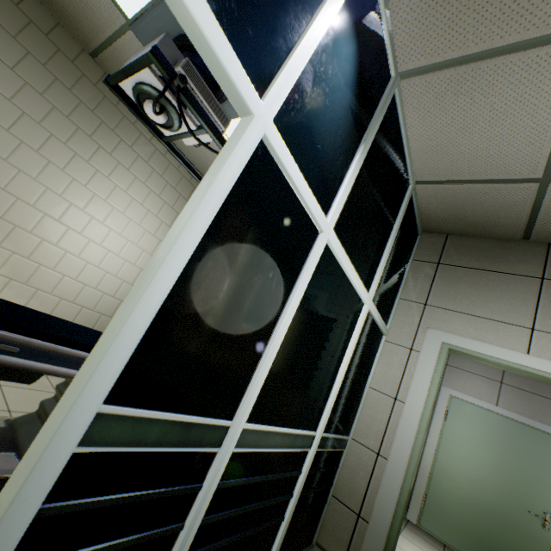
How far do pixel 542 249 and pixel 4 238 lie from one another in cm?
519

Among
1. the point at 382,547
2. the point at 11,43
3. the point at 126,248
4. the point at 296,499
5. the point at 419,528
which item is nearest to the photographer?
the point at 296,499

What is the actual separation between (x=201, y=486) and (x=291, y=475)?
852 millimetres

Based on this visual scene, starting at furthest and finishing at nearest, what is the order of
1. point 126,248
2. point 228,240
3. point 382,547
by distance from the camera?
1. point 126,248
2. point 382,547
3. point 228,240

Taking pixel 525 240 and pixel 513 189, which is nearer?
pixel 513 189

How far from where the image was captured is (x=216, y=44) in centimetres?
81

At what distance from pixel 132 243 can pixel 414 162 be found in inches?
136

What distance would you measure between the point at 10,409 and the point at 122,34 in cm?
346

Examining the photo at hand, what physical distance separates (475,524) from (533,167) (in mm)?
5004

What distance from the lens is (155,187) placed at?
3824 mm

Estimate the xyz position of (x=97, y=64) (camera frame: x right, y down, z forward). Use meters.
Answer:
(-1.97, -2.35, 3.06)

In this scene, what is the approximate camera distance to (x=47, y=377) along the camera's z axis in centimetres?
319

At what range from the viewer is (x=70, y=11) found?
8.46ft

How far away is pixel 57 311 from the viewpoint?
3.22m

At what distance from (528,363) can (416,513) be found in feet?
12.5

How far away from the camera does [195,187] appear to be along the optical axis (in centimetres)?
430

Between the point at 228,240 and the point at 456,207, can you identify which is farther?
the point at 456,207

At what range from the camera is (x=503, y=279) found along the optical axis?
257 centimetres

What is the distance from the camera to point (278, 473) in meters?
1.64

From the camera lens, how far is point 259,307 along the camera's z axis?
123 centimetres

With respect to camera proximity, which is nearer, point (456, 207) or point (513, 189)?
point (513, 189)

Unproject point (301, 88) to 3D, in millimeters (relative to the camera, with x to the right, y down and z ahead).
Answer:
(112, -797, 1172)

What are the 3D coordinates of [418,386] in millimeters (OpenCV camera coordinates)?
(1291, 996, 2480)
